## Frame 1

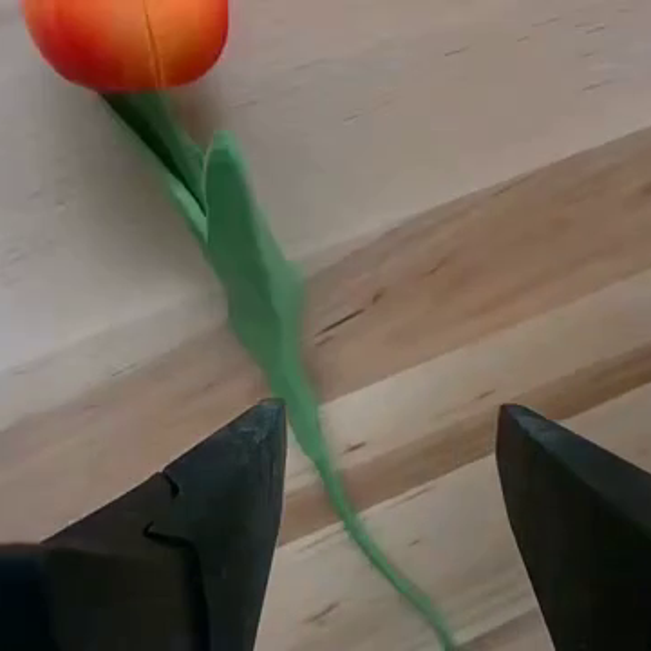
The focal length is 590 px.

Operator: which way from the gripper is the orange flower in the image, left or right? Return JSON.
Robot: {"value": "left"}
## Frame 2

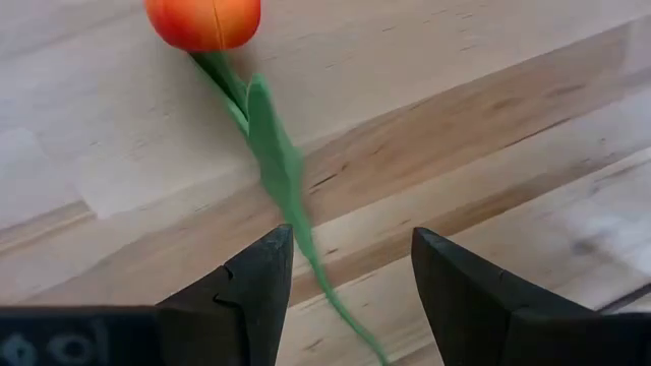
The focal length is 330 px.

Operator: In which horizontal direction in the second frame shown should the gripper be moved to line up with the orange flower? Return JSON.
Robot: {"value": "left"}
